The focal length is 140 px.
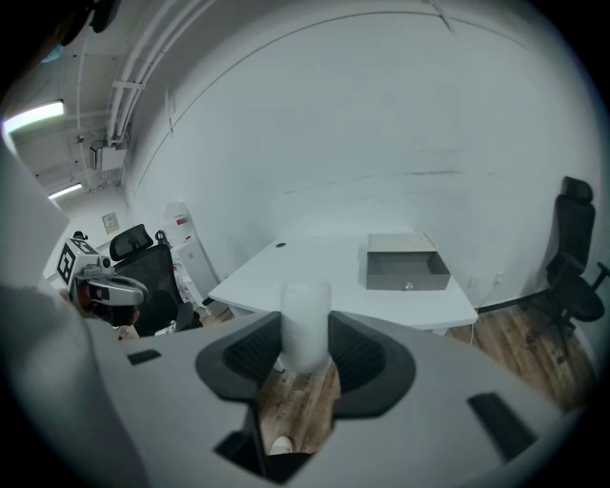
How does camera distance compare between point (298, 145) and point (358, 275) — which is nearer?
point (358, 275)

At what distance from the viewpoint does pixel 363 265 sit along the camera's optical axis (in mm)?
487

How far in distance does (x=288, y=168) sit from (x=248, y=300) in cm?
68.6

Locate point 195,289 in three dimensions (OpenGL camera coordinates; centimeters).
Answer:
(-114.8, -48.6, -123.9)

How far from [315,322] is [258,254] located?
749mm

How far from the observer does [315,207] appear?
788 mm

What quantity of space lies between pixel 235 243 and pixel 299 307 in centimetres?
117.8

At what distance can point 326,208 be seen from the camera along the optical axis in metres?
0.769

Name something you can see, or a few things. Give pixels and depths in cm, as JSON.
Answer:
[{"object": "white cylinder", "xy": [306, 310], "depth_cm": 10.1}]

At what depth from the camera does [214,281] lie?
4.686 feet

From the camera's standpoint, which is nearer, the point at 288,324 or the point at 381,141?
the point at 288,324

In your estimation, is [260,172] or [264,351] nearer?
[264,351]

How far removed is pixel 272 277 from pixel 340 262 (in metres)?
0.271

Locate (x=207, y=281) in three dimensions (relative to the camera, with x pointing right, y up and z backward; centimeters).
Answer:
(-107.3, -42.3, -134.8)

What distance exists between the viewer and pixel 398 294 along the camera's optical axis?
0.325 m

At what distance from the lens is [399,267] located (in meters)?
0.420

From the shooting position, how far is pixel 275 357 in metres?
0.094

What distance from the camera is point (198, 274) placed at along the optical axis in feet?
4.153
